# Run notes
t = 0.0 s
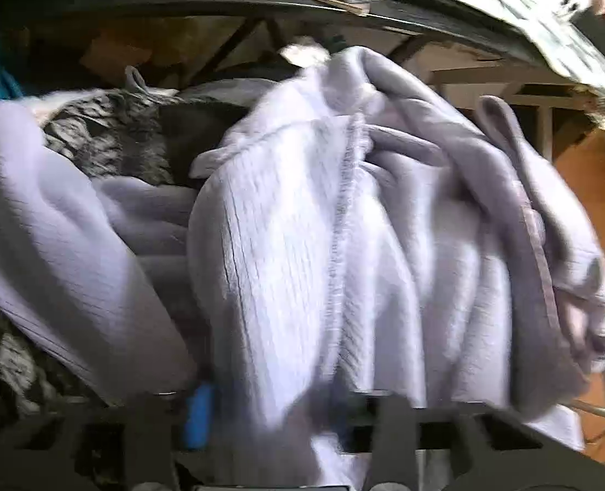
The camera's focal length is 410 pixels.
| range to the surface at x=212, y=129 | 31.4 cm |
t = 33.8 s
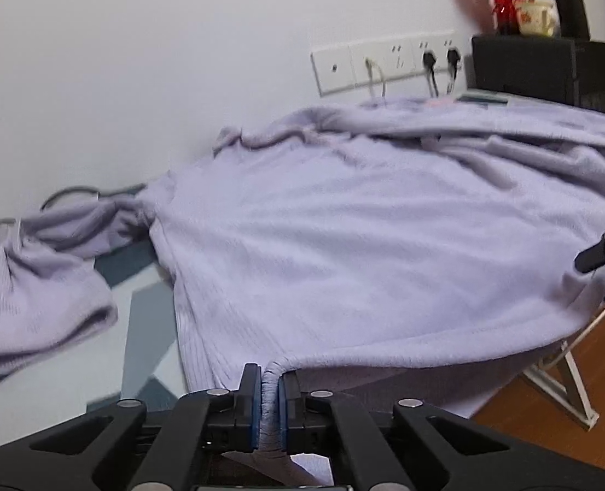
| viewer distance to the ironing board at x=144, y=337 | 29.5 cm |
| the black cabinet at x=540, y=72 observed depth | 66.1 cm |
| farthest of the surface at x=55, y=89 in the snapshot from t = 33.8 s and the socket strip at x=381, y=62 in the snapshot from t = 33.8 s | the socket strip at x=381, y=62 in the snapshot from t = 33.8 s |
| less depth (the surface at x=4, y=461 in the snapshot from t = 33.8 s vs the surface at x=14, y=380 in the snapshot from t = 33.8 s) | the surface at x=4, y=461 in the snapshot from t = 33.8 s |
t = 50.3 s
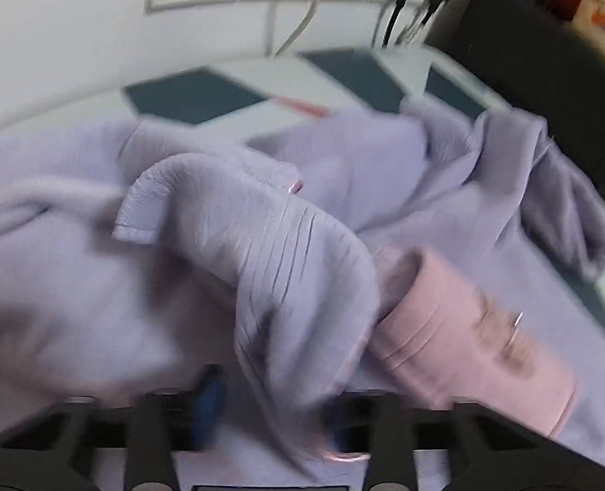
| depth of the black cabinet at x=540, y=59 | 39.6 cm |
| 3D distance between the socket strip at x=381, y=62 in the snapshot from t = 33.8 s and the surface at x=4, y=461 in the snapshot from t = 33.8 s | 88.5 cm |
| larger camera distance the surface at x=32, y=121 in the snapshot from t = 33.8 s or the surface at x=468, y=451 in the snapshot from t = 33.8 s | the surface at x=32, y=121 in the snapshot from t = 33.8 s |
